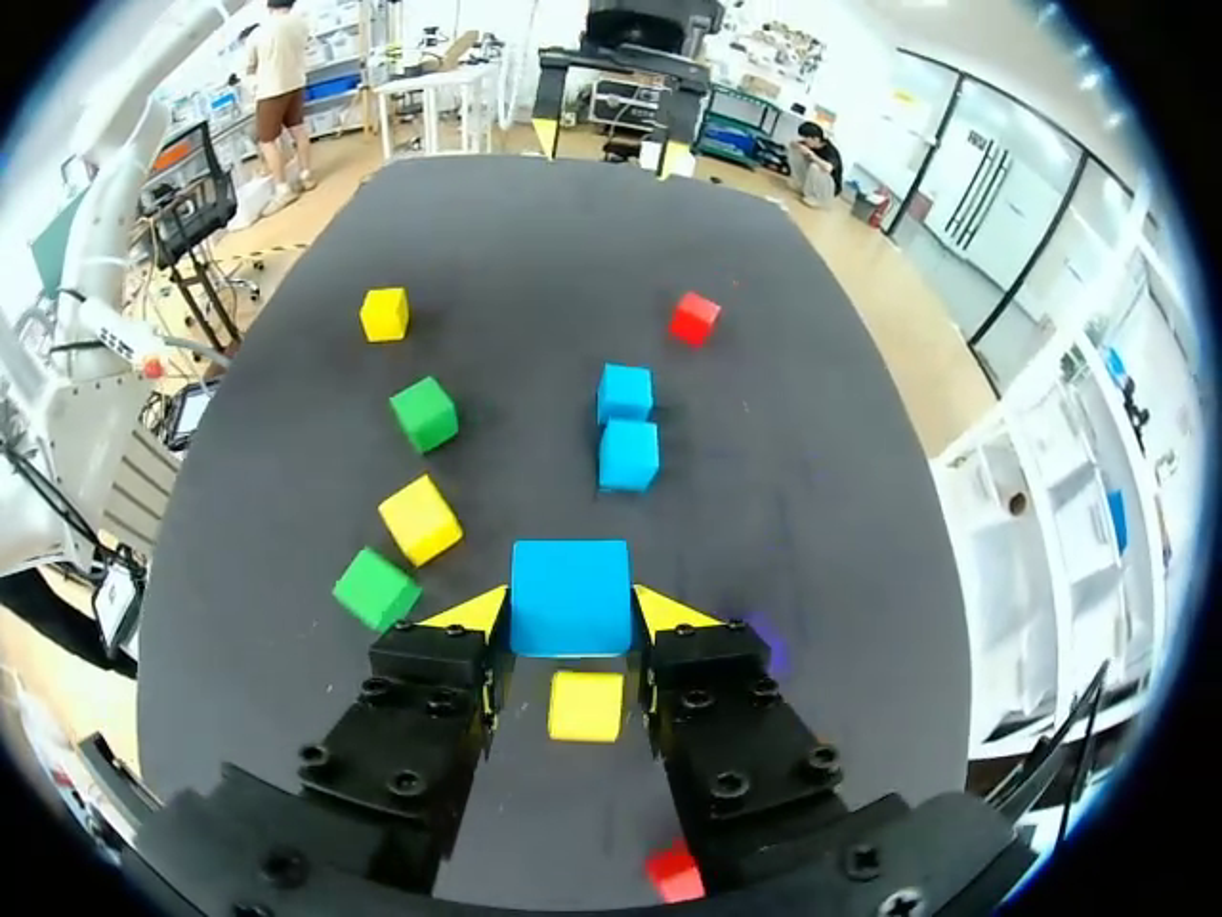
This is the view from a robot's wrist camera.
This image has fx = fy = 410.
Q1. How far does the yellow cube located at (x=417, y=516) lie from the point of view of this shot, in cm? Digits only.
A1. 18.9

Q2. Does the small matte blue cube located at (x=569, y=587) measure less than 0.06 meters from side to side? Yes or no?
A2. yes

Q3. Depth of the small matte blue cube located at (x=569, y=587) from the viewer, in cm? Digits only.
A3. 9.5

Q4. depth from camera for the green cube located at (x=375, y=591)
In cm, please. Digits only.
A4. 16.6

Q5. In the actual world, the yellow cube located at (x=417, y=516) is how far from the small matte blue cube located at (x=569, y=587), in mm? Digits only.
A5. 123

